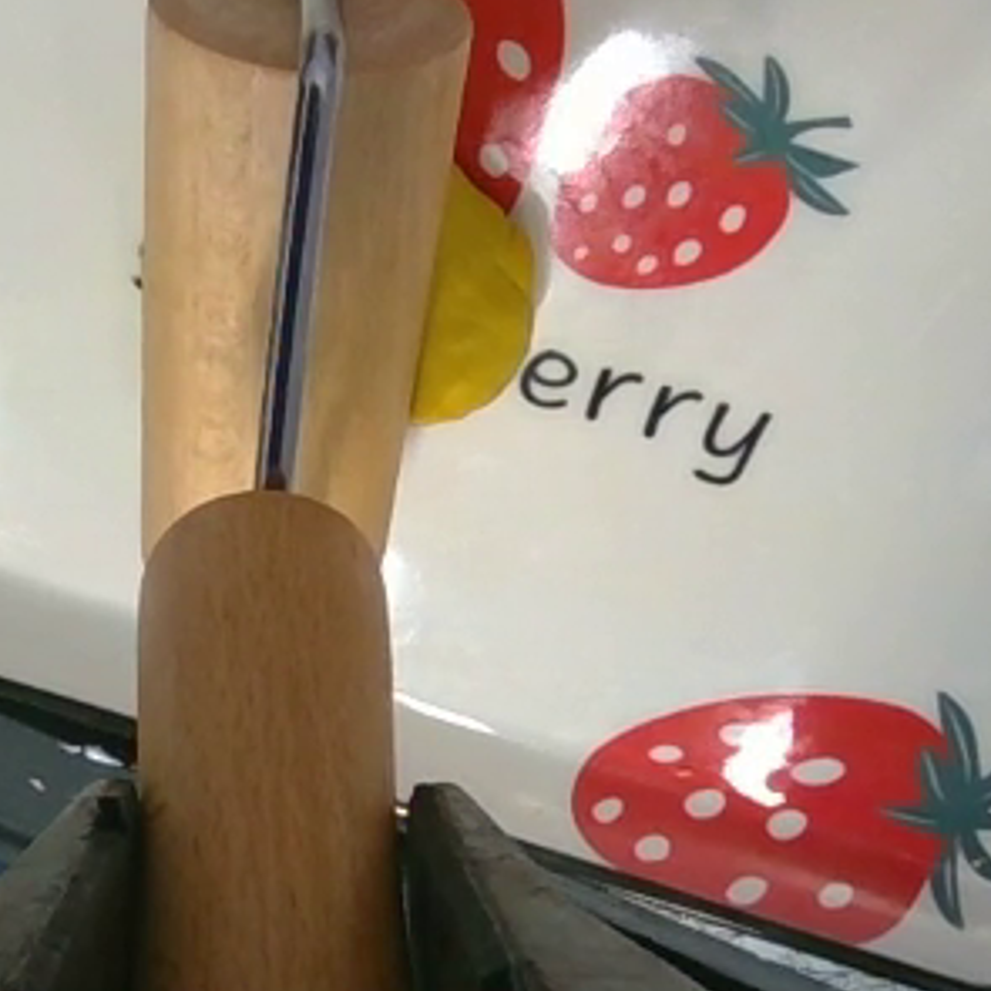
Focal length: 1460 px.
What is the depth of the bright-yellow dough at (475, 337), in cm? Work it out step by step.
True size ≈ 3.3 cm
Edge pixels: (463, 415), (496, 206)
Apparent size = √((496 − 463)² + (415 − 206)²) = 212 px
Distance = focal length × true size ÷ apparent size = 1460 × 3.3 ÷ 212 = 22.7 cm
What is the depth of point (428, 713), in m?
0.299
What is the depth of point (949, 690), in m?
0.259
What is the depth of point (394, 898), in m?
0.136
